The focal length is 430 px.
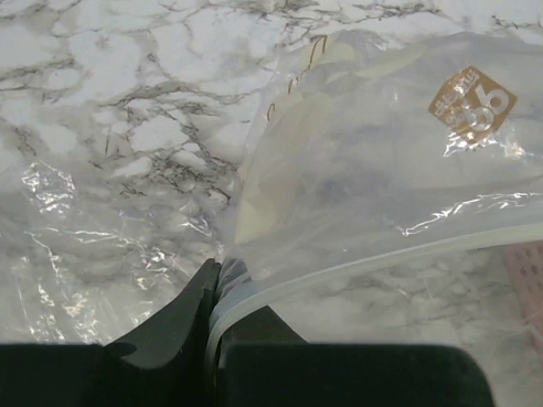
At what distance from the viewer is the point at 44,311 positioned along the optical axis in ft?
1.24

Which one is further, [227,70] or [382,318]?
[227,70]

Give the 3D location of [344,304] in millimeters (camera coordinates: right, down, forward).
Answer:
(67, 94, 401)

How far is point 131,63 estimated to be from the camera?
1.532 ft

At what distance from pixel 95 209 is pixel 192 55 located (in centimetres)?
19.9

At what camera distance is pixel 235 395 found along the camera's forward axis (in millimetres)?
31

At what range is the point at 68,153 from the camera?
16.83 inches

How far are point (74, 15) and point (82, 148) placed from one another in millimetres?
169

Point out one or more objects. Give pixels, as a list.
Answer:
- clear zip-top bag (384,175)

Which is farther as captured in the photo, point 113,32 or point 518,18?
point 518,18

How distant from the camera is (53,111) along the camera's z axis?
0.44 m

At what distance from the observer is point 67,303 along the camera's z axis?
38.0cm

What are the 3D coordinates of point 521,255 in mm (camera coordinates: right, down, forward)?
(223, 47, 398)

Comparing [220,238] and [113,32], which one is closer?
[220,238]

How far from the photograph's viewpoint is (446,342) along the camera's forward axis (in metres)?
0.40

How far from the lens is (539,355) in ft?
1.31

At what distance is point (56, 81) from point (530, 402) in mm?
555

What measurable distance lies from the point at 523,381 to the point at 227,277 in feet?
1.26
